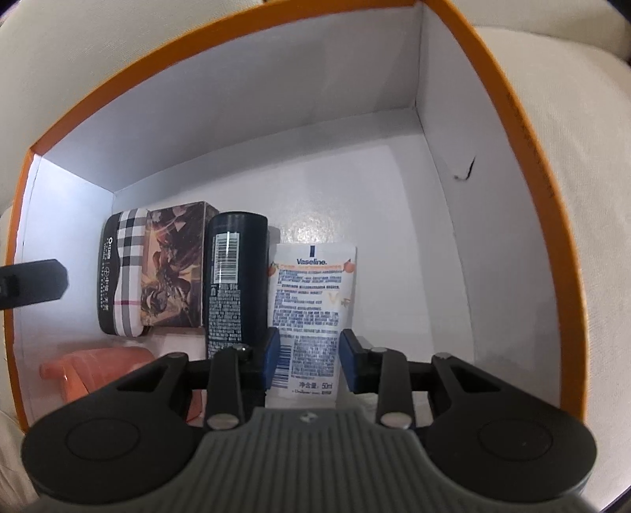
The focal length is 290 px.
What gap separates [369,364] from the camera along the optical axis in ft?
0.318

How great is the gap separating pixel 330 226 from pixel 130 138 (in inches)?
6.24

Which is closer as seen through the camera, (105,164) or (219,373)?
(219,373)

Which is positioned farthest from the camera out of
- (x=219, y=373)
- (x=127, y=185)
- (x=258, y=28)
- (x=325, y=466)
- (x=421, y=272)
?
(x=127, y=185)

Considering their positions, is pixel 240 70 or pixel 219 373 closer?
pixel 219 373

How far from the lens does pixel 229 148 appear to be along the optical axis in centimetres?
20.6

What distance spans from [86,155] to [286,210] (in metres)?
0.169

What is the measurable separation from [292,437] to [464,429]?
3.6 cm

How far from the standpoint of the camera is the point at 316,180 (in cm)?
18.8

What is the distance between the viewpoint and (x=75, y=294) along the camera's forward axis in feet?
0.604

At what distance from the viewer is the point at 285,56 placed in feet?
0.440

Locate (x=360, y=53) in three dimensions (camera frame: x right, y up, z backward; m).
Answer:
(0.028, 0.122, -0.136)

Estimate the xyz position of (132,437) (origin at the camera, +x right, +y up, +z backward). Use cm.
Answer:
(-3.7, -3.6, -4.6)

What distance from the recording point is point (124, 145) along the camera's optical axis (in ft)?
0.573

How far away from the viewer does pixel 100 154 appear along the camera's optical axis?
0.175 meters

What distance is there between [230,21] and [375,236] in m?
0.147

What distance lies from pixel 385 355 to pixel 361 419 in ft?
0.127

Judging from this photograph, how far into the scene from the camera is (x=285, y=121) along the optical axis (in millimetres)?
191

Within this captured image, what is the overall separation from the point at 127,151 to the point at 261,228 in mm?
132

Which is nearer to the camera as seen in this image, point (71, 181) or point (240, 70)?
point (240, 70)

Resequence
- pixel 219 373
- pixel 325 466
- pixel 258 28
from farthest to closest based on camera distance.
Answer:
1. pixel 258 28
2. pixel 219 373
3. pixel 325 466

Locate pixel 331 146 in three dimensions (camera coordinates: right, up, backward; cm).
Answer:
(1.4, 8.1, -19.1)

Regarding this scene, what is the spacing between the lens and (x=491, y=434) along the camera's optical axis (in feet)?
0.152
